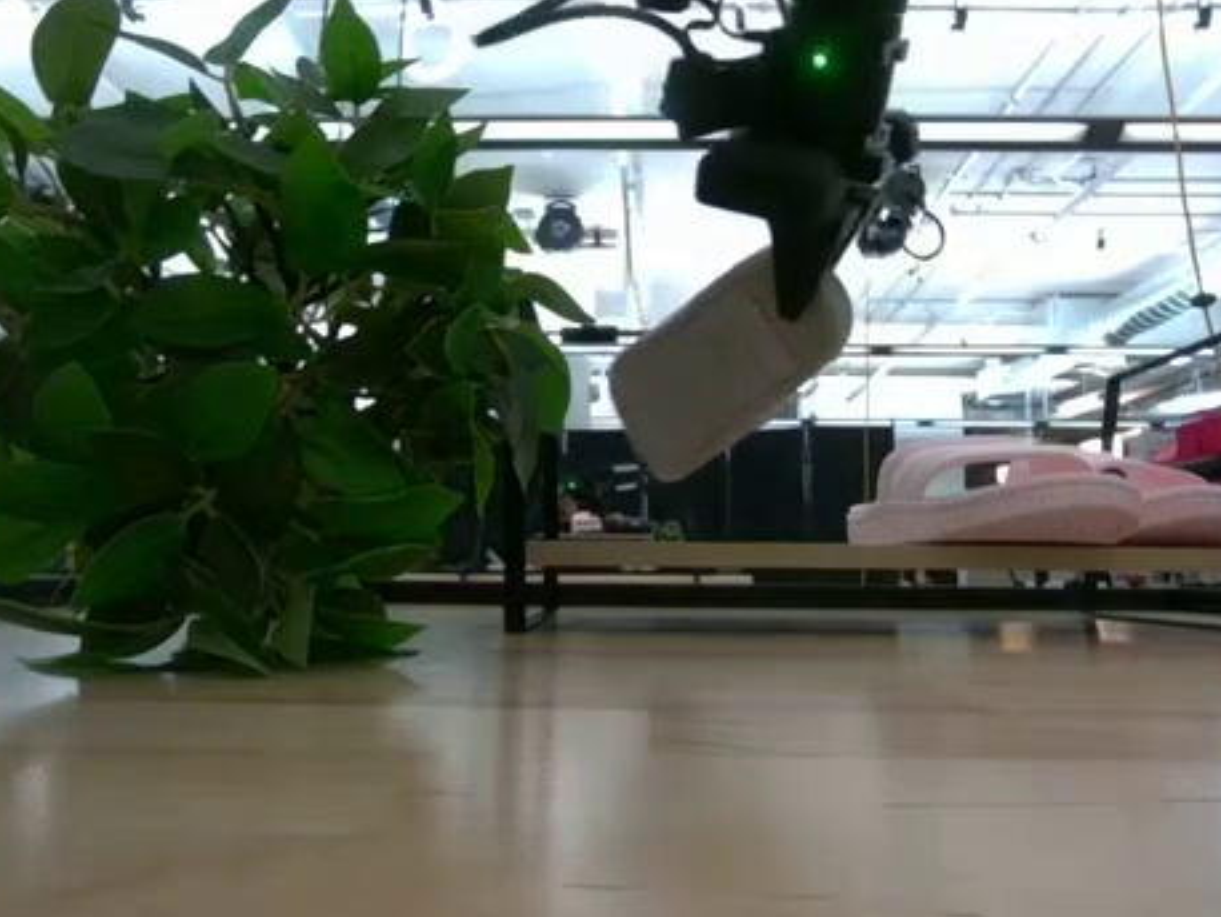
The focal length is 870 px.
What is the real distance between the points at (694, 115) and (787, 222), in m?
0.09
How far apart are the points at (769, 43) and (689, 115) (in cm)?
5.0
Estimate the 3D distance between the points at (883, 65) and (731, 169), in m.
0.10
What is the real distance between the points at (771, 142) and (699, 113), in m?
0.05
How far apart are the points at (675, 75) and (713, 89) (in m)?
0.02
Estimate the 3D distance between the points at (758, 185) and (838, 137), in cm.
7.1
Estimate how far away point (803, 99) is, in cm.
42.1
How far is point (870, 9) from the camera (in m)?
0.40
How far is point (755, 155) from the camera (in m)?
0.38
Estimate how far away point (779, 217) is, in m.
0.39
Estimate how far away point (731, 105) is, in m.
0.44
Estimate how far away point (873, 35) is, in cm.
40.2
